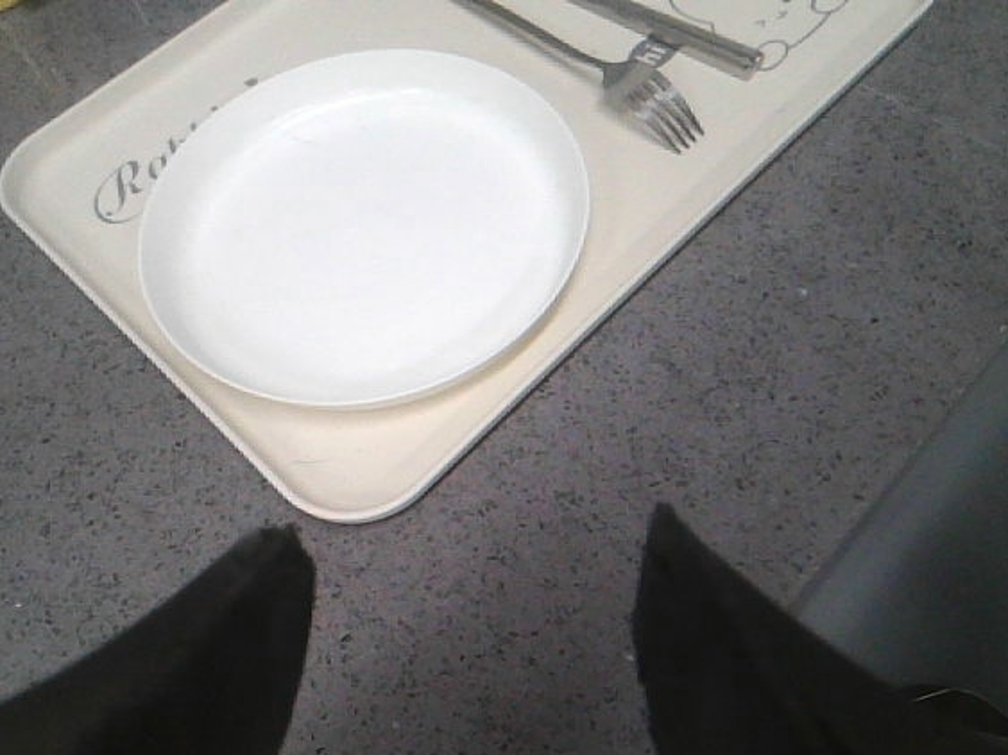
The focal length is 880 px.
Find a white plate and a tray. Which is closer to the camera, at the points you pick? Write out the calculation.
White plate: at (371, 222), depth ≈ 37.3 cm
Tray: at (348, 466), depth ≈ 32.0 cm
Compare the depths: 32.0 < 37.3
Closer to the camera: tray
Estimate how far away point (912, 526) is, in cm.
28.8
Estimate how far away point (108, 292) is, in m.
0.373
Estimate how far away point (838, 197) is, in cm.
35.5
